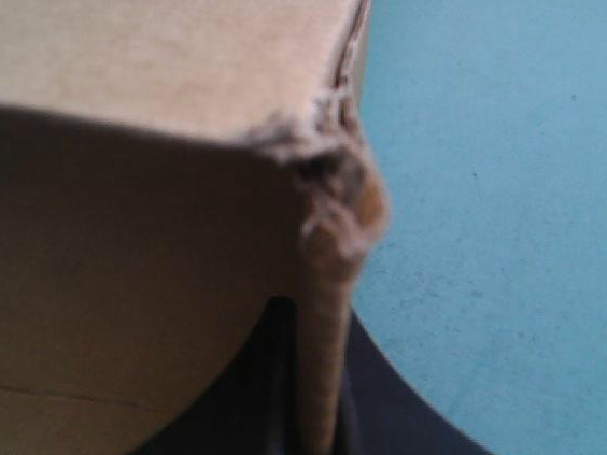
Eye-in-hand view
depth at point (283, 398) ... 3.2 in.
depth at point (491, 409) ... 9.1 in.
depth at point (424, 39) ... 12.9 in.
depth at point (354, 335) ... 4.0 in.
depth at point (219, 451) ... 2.6 in.
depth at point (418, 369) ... 9.3 in.
